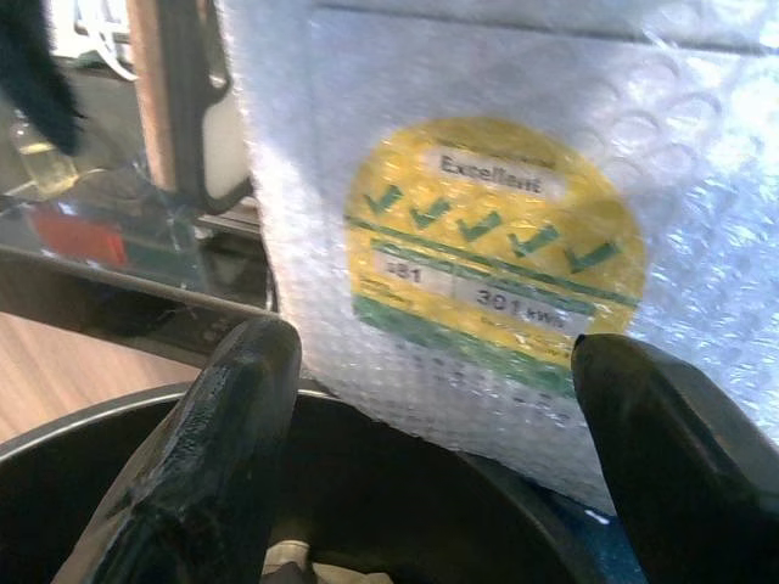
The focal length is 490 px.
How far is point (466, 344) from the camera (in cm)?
16.3
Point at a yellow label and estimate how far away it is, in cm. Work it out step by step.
Position in the image: (493, 246)
Opposite edges: (351, 191), (639, 296)
Size in the image = sqrt((639 - 351)**2 + (296 - 191)**2) = 307 px
Real size ~ 8.2 cm
Depth = focal length * real size / size in the image = 490 * 8.2 / 307 = 13.1 cm
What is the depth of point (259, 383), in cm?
7.3
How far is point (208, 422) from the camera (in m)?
0.063
